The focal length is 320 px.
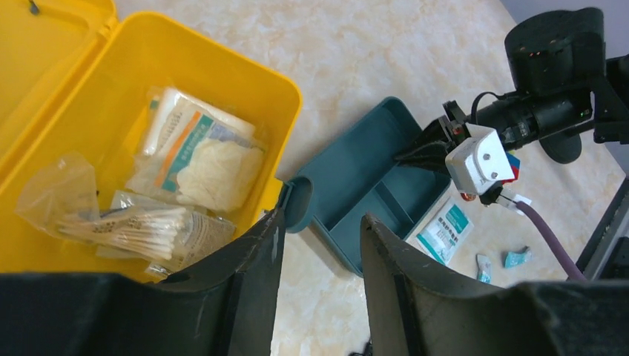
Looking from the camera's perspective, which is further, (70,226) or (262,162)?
(262,162)

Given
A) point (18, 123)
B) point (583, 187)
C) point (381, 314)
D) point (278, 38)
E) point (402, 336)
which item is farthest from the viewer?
point (583, 187)

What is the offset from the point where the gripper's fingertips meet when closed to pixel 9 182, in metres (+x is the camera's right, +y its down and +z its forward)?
(-0.192, -0.017, 0.047)

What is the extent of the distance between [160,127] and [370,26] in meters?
0.389

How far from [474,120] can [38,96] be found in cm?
39.1

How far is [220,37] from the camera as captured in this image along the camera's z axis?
418mm

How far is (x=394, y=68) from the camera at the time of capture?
1.711 ft

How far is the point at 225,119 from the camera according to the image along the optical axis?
1.058 ft

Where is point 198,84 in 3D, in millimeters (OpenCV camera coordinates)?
(-125, -97, 329)

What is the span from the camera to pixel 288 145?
0.413 meters

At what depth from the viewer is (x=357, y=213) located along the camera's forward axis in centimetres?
42.1

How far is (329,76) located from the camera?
46.7 cm

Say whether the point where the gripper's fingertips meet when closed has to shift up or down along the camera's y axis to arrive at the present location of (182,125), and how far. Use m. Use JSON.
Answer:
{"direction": "up", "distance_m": 0.067}

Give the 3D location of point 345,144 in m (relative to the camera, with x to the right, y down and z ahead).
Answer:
(0.035, -0.046, 0.443)

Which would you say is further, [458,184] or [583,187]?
[583,187]

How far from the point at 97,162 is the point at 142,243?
104mm

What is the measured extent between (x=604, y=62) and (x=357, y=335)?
364 millimetres

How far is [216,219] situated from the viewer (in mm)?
323

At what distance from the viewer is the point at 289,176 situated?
1.318 feet

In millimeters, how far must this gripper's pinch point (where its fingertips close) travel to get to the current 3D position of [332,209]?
262

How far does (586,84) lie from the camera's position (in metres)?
0.285

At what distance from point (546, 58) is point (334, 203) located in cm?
26.3

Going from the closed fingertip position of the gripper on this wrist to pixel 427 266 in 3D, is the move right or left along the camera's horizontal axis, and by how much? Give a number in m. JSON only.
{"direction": "right", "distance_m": 0.028}

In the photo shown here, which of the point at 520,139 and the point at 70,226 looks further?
the point at 520,139

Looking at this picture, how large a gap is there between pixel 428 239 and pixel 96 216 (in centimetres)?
39.1

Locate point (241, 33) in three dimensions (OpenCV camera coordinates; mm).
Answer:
(-106, -195, 431)

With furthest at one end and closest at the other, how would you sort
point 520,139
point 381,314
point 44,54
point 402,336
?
1. point 520,139
2. point 44,54
3. point 381,314
4. point 402,336
